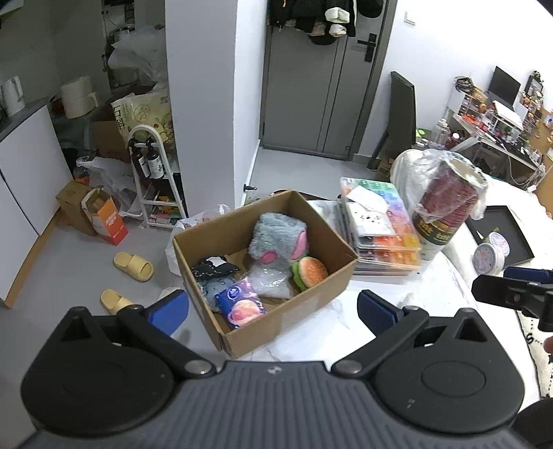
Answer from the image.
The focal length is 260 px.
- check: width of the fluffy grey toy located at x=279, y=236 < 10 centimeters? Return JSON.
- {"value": true}
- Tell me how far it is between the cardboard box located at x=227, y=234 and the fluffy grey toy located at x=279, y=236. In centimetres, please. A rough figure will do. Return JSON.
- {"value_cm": 8}
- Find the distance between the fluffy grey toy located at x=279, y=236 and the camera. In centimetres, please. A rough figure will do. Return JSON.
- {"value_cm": 35}
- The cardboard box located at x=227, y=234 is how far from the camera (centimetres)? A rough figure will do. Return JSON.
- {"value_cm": 38}
